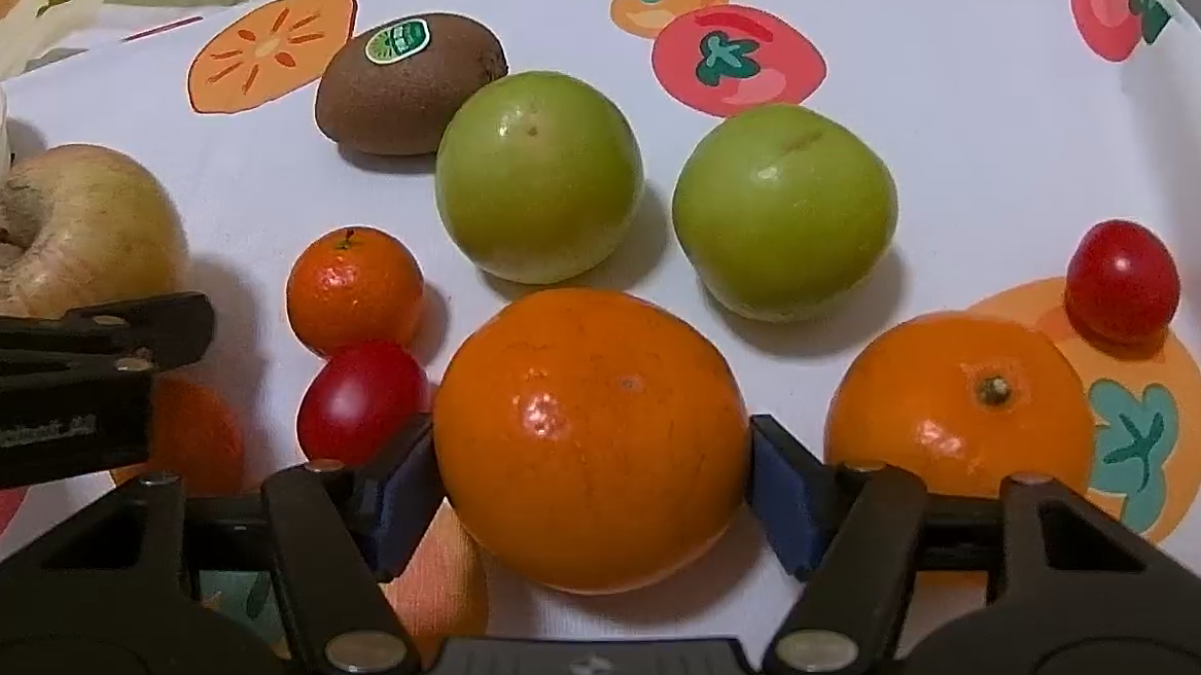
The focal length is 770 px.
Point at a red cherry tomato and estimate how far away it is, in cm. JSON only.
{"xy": [366, 392], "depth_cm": 17.0}
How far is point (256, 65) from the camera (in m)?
0.301
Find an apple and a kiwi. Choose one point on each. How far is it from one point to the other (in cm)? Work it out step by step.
Apple: at (783, 206), depth ≈ 16.4 cm
Kiwi: at (389, 95), depth ≈ 22.6 cm
Offset across the image ≈ 11.0 cm
Depth offset = 22.6 − 16.4 = 6.2 cm
Straight-line distance = √(offset across the image² + depth offset²) = √(11.0² + 6.2²) = 12.6 cm
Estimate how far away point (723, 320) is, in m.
0.197
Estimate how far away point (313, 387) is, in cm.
17.4
